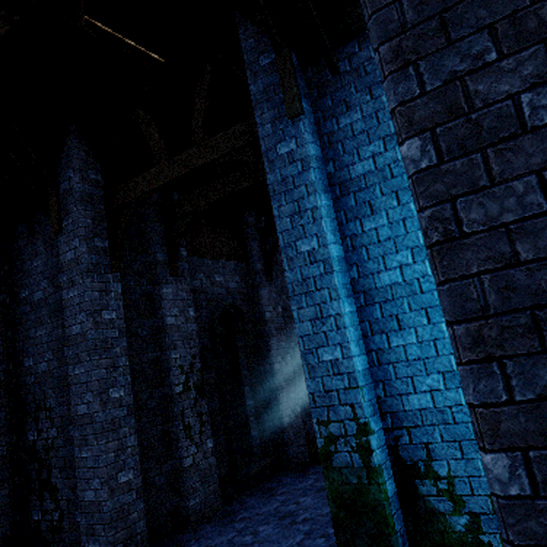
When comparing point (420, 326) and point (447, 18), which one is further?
point (420, 326)

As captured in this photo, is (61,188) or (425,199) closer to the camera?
(425,199)

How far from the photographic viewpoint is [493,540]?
5.27 m

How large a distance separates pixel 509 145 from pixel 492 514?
4723 millimetres

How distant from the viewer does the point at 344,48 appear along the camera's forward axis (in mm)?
6504

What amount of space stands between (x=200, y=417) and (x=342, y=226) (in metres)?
6.32

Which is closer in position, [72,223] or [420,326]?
[420,326]

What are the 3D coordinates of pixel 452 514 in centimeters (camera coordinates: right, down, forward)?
(208, 274, 551)

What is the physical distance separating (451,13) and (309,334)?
4.59m

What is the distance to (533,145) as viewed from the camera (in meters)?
2.05

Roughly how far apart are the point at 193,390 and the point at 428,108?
9452 millimetres

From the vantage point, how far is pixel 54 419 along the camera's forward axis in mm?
9909

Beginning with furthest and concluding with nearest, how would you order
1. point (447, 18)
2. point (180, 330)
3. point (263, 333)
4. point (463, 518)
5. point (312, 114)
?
1. point (263, 333)
2. point (180, 330)
3. point (312, 114)
4. point (463, 518)
5. point (447, 18)

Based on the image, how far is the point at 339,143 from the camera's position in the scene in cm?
650

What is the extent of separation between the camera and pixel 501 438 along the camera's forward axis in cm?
210

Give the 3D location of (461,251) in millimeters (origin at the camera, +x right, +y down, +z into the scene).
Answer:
(908, -113, 2217)

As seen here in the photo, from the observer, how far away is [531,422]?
204 centimetres

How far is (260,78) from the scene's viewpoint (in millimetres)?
6975

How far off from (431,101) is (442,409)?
429 centimetres

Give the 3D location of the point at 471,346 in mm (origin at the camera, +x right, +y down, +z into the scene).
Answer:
(929, 331, 2180)

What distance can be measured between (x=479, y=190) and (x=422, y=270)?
3735mm

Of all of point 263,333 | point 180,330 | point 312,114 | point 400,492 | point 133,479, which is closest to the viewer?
point 400,492

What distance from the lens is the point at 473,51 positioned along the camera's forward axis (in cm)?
221
